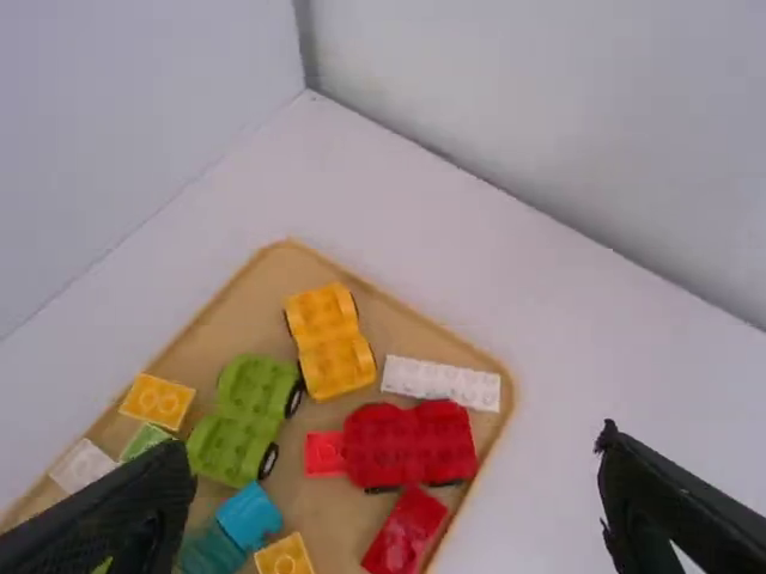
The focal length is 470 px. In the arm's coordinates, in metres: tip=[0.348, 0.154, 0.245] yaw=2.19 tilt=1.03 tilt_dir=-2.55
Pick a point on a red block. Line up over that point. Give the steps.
Red block: pixel (405, 530)
Spot straight below the gripper: (380, 549)
Offset right in the picture ≈ 0.016 m
Offset up in the picture ≈ 0.013 m
Picture right, in the arm's axes = (cos(yaw), sin(yaw)) = (cos(2.19), sin(2.19)) = (-0.580, 0.814)
Picture up, in the arm's axes = (-sin(yaw), cos(yaw)) = (-0.814, -0.580)
Move = offset right * picture right + offset up * picture up = 0.016 * (-0.580, 0.814) + 0.013 * (-0.814, -0.580) = (-0.020, 0.005) m
New position = tip + move = (0.348, 0.154) + (-0.020, 0.005) = (0.328, 0.159) m
Distance to move = sqrt((-0.020)^2 + 0.005^2) = 0.021 m
Lined up before the move (within 0.02 m)? 0.021 >= 0.02, so no
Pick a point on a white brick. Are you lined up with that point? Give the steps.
White brick: pixel (442, 383)
Spot straight below the gripper: (380, 549)
Offset right in the picture ≈ 0.049 m
Offset up in the picture ≈ 0.121 m
Picture right, in the arm's axes = (cos(yaw), sin(yaw)) = (cos(2.19), sin(2.19)) = (-0.580, 0.814)
Picture up, in the arm's axes = (-sin(yaw), cos(yaw)) = (-0.814, -0.580)
Move = offset right * picture right + offset up * picture up = 0.049 * (-0.580, 0.814) + 0.121 * (-0.814, -0.580) = (-0.127, -0.030) m
New position = tip + move = (0.348, 0.154) + (-0.127, -0.030) = (0.221, 0.124) m
Distance to move = sqrt((-0.127)^2 + (-0.030)^2) = 0.130 m
Lined up (within 0.02 m)? 0.130 >= 0.02, so no
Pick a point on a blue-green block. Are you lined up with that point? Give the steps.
Blue-green block: pixel (249, 516)
Spot straight below the gripper: (380, 549)
Offset right in the picture ≈ -0.088 m
Offset up in the picture ≈ 0.020 m
Picture right, in the arm's axes = (cos(yaw), sin(yaw)) = (cos(2.19), sin(2.19)) = (-0.580, 0.814)
Picture up, in the arm's axes = (-sin(yaw), cos(yaw)) = (-0.814, -0.580)
Move = offset right * picture right + offset up * picture up = -0.088 * (-0.580, 0.814) + 0.020 * (-0.814, -0.580) = (0.035, -0.083) m
New position = tip + move = (0.348, 0.154) + (0.035, -0.083) = (0.383, 0.071) m
Distance to move = sqrt(0.035^2 + (-0.083)^2) = 0.090 m
Lined up (within 0.02 m)? 0.090 >= 0.02, so no
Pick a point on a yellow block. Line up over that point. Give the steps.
Yellow block: pixel (156, 400)
Spot straight below the gripper: (380, 549)
Offset right in the picture ≈ -0.171 m
Offset up in the picture ≈ 0.100 m
Picture right, in the arm's axes = (cos(yaw), sin(yaw)) = (cos(2.19), sin(2.19)) = (-0.580, 0.814)
Picture up, in the arm's axes = (-sin(yaw), cos(yaw)) = (-0.814, -0.580)
Move = offset right * picture right + offset up * picture up = -0.171 * (-0.580, 0.814) + 0.100 * (-0.814, -0.580) = (0.018, -0.197) m
New position = tip + move = (0.348, 0.154) + (0.018, -0.197) = (0.366, -0.043) m
Distance to move = sqrt(0.018^2 + (-0.197)^2) = 0.198 m
Lined up before the move (within 0.02 m)? 0.198 >= 0.02, so no
